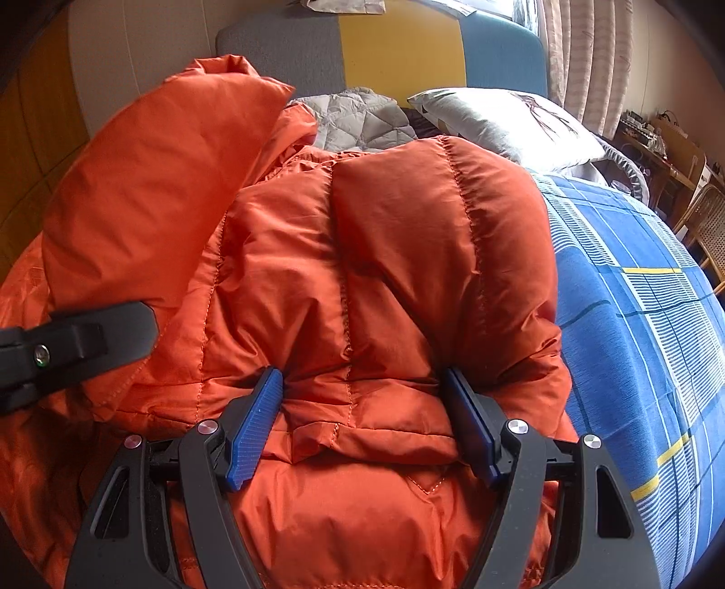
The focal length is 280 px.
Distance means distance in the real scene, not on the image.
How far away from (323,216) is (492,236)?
0.070 m

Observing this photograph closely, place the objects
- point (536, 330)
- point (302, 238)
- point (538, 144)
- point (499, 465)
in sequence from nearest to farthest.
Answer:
point (499, 465) < point (536, 330) < point (302, 238) < point (538, 144)

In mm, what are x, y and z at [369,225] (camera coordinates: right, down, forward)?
(3, -31, 108)

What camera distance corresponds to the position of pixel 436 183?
0.355 feet

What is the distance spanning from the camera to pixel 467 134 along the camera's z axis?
459 mm

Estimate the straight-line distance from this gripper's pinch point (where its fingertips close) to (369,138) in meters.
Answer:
0.634

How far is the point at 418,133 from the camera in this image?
649mm

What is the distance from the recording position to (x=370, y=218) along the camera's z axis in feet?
0.358

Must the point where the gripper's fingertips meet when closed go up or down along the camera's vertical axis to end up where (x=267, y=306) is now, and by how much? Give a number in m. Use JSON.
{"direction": "up", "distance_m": 0.036}

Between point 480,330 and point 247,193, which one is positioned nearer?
point 480,330

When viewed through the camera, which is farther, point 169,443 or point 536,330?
point 536,330

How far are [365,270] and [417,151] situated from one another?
6.5cm

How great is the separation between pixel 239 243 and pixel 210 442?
8.2cm

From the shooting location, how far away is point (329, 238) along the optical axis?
114 millimetres

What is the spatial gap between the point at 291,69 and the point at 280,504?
2.984 feet

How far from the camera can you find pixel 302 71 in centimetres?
58.8

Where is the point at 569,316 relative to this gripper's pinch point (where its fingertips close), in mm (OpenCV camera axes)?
(124, -28, 8)

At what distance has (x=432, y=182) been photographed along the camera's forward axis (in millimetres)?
108

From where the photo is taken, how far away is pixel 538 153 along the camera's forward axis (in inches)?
16.54

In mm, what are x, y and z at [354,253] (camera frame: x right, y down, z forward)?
(-3, -20, 111)

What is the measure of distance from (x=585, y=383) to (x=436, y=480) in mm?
100

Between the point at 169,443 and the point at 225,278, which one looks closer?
the point at 169,443

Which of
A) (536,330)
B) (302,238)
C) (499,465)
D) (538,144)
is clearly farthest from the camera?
(538,144)

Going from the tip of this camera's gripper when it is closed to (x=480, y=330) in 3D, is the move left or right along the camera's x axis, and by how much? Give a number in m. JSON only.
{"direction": "right", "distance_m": 0.042}

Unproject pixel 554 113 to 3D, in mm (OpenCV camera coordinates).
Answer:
(492, -486, 470)

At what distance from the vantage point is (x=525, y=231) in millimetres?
98

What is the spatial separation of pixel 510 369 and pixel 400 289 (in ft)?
0.173
